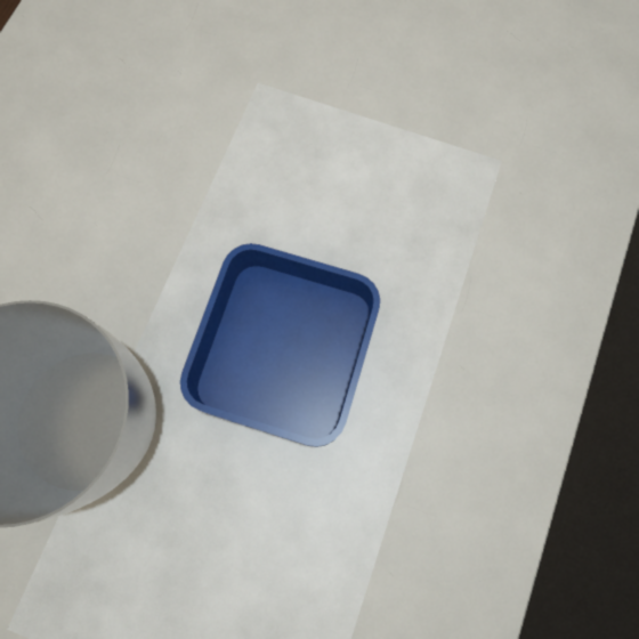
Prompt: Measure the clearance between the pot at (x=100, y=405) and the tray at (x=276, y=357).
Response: 2.4 cm.

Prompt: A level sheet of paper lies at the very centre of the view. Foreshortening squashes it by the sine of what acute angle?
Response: 76 deg.

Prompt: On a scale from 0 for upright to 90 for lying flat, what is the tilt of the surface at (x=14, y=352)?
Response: 9 deg.

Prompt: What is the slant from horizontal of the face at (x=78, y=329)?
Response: 83 deg.

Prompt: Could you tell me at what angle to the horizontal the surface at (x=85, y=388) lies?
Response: 0 deg.

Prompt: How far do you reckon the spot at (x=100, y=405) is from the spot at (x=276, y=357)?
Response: 17.1 cm.

